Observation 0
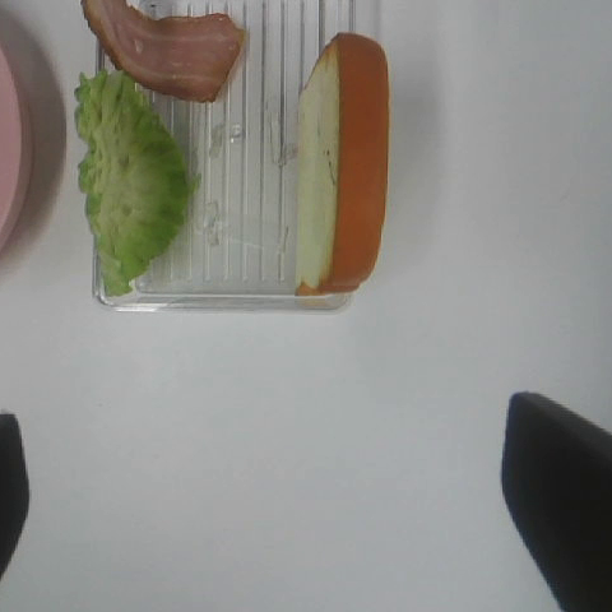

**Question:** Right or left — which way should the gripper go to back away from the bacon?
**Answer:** Right.

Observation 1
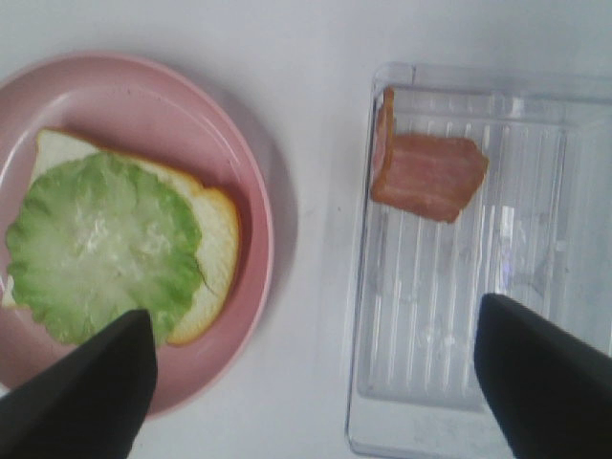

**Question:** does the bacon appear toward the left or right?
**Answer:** Right.

